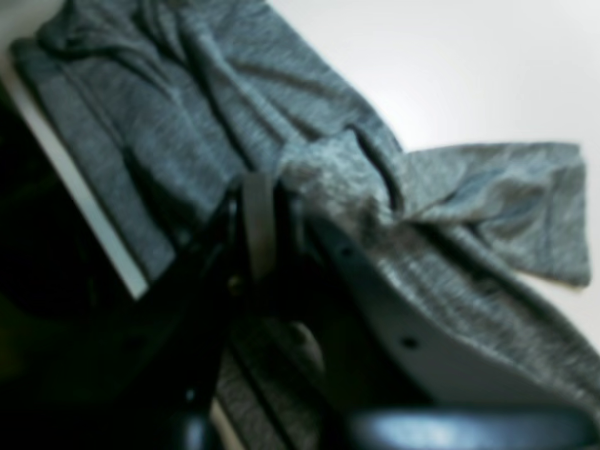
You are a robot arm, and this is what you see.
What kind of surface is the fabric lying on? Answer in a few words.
A plain, pale, flat surface
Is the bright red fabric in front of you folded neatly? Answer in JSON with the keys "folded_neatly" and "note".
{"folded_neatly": false, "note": "The fabric is dark grey, not bright red, and it is crumpled."}
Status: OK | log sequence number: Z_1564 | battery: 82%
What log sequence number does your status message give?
The log sequence number is Z_1564.
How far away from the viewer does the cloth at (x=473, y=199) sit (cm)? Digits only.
22.1
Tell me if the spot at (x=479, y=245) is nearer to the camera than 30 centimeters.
Yes.
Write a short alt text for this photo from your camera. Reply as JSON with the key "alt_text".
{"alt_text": "A dark gripper in front of a crumpled dark grey garment lying on a pale surface"}
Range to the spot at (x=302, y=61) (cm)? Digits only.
26.5
